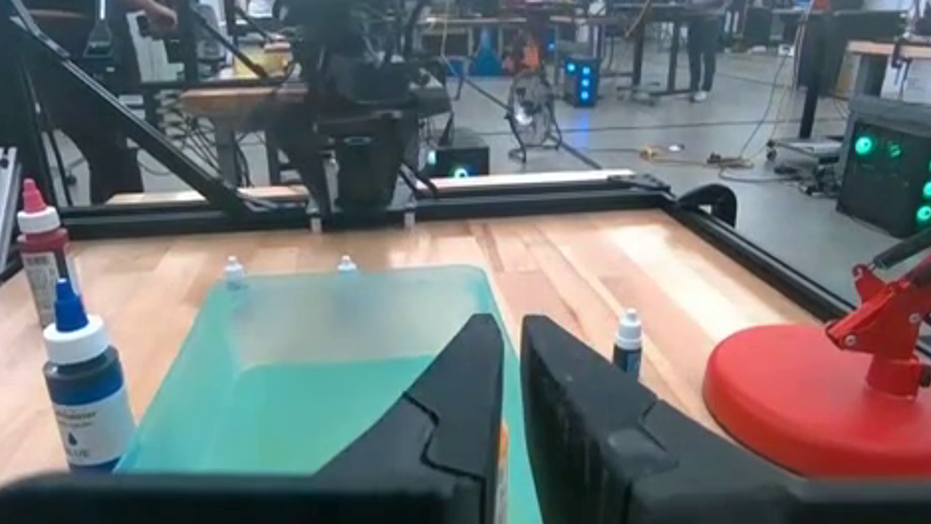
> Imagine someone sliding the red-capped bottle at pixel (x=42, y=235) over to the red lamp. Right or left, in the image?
Right.
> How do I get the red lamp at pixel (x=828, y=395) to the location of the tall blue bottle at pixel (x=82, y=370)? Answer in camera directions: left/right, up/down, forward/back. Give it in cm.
Left 38.3 cm, up 3.3 cm and back 9.9 cm.
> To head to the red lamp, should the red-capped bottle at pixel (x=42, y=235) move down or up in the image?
Down.
